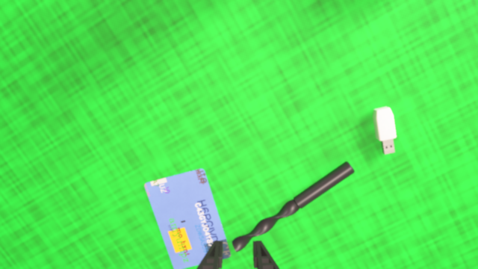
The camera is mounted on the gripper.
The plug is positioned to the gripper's right.
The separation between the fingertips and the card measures 12.5 cm.
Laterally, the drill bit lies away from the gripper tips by 4.8 cm right.
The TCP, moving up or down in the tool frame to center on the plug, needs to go 4.0 cm up.
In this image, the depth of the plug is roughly 26.5 cm.
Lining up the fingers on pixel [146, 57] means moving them 7.2 cm left and 9.3 cm up.
